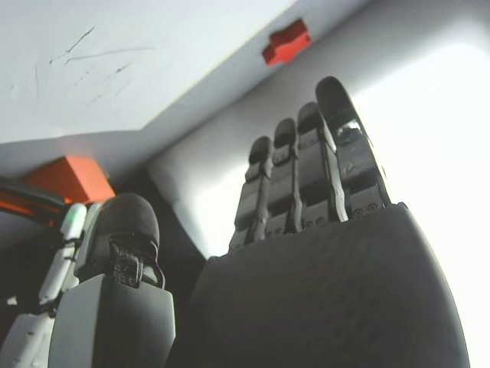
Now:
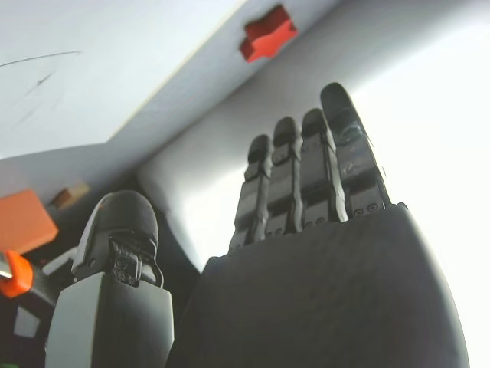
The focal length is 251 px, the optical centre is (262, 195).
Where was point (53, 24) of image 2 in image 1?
[147, 25]
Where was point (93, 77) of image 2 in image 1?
[154, 69]
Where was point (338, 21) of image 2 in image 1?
[343, 35]
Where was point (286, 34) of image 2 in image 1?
[302, 43]
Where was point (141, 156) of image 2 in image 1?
[157, 148]
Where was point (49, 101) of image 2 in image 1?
[117, 87]
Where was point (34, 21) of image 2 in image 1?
[136, 22]
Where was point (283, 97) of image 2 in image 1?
[292, 98]
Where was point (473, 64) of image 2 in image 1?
[456, 76]
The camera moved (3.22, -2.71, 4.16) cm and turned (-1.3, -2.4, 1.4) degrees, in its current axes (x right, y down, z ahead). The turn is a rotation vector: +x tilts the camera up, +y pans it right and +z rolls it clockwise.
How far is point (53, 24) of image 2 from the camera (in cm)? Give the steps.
In image 1: (147, 25)
Lens distortion: too large to triangulate
Depth by eye ≈ 11.9 cm
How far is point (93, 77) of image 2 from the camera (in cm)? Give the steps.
In image 1: (154, 69)
Lens distortion: small
With the camera's turn undone = (154, 69) rotated by (1.3, 2.4, -1.4) degrees = (162, 67)
Shift in x = 162 - 93 = 69 px
Pixels from centre = 162 - 262 = -100 px
Depth = (focal length * move right - pixels from centre * move ahead) / shift = (251 * 3.22 - (-100) * 4.16) / 69 = (808.22 - (-416)) / 69 = 1224.22 / 69 = 17.7 cm
